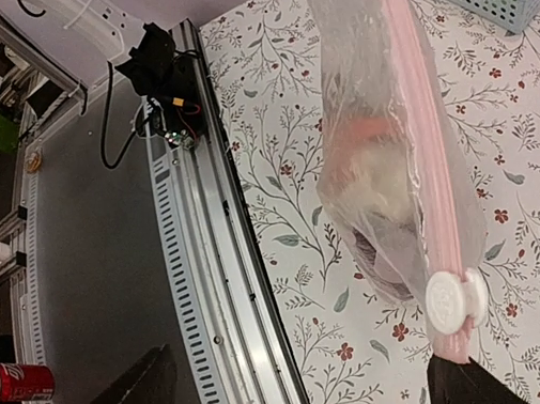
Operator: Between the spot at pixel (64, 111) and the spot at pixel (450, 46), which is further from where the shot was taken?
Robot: spot at pixel (64, 111)
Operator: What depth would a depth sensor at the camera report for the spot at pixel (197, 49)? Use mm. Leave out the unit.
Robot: 642
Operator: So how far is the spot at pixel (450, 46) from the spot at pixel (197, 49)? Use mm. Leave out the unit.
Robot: 450
